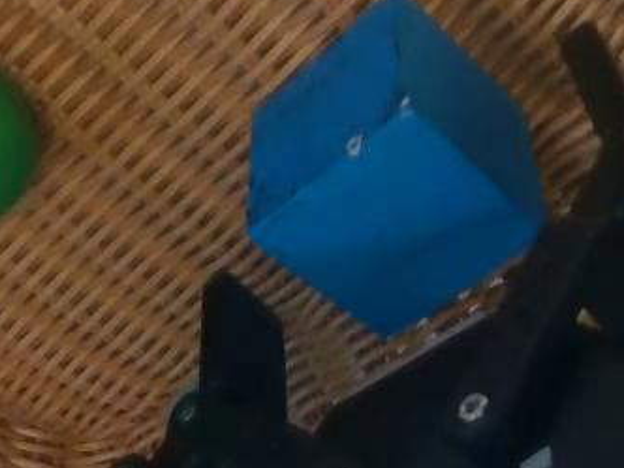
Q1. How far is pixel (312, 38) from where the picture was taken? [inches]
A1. I'd say 11.3 inches.

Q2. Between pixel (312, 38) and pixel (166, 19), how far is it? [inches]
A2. Roughly 1.4 inches.

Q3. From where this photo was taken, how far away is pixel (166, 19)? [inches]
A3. Approximately 11.2 inches.

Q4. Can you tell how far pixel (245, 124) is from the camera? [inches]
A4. Roughly 12.0 inches from the viewpoint.

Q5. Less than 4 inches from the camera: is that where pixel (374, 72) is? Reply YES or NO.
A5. NO.

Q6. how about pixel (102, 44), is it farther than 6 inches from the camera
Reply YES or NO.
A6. YES.

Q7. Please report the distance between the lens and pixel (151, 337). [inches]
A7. The camera is 13.7 inches from pixel (151, 337).

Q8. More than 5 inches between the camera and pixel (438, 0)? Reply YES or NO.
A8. YES.

